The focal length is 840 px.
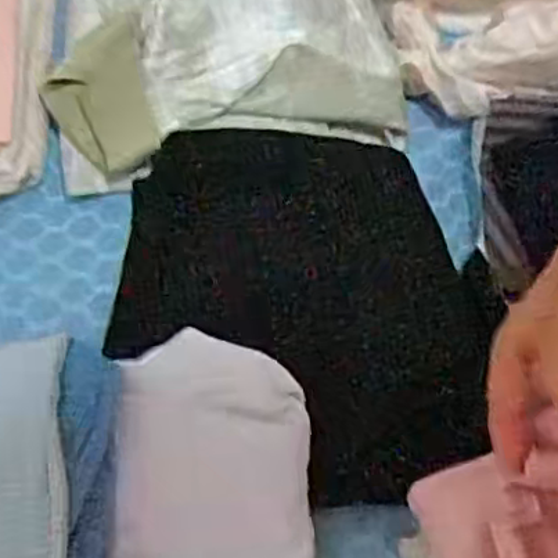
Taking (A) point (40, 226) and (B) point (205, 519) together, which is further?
(A) point (40, 226)

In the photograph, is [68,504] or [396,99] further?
[396,99]

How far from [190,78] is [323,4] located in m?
0.11

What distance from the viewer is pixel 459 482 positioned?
1.238 ft

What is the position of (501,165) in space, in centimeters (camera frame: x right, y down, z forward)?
(13.3, -6.8, 48.9)

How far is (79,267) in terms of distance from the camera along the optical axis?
0.49 meters

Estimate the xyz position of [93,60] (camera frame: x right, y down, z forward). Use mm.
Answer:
(-122, -145, 551)

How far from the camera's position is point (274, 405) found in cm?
40.4

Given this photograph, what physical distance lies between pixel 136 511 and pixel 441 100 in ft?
1.03

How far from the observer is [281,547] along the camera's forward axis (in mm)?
385

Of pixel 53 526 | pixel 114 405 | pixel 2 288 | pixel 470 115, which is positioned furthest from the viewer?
pixel 470 115

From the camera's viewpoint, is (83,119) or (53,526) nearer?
(53,526)

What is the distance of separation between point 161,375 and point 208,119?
0.18 metres

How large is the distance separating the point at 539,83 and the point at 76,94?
0.984ft

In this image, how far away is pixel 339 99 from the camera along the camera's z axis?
20.65 inches

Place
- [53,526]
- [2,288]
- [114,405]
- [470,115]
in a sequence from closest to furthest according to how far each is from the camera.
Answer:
[53,526]
[114,405]
[2,288]
[470,115]

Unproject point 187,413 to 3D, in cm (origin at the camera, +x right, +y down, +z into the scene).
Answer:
(-4.3, 6.3, 40.5)

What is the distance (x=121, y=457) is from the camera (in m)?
0.40

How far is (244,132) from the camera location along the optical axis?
1.654 ft

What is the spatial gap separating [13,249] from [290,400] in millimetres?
199

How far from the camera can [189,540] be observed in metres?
0.39

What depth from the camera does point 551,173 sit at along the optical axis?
48.1 cm

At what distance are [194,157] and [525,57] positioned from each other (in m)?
0.22
